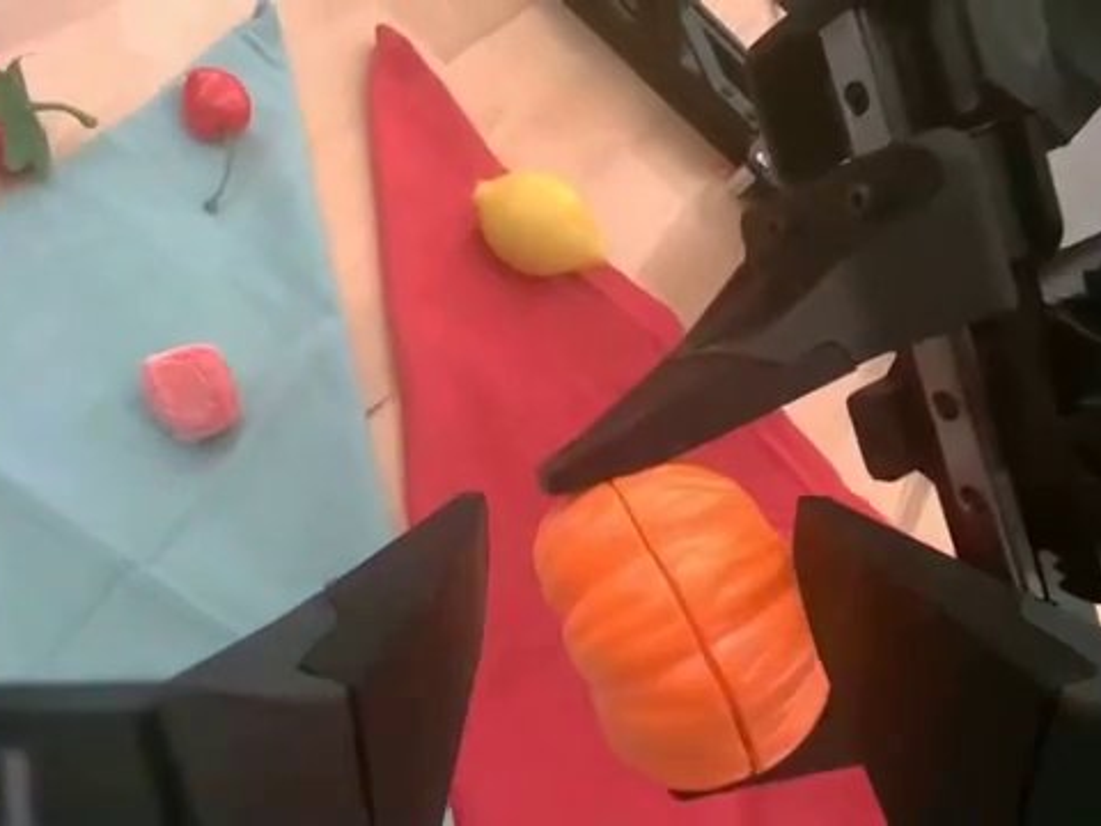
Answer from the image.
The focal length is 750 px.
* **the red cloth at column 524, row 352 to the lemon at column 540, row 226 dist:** 2.1in.
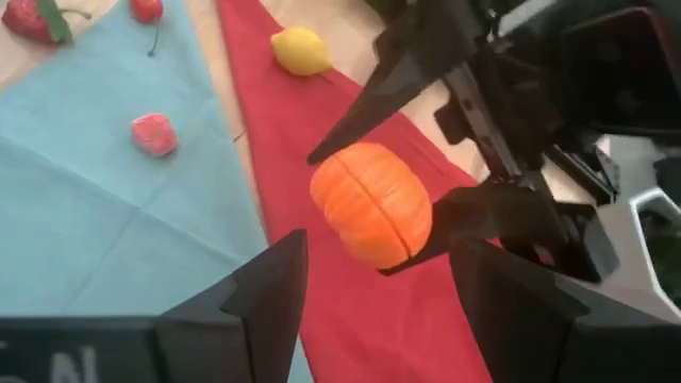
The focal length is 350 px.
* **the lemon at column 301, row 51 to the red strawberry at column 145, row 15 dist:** 5.2in.
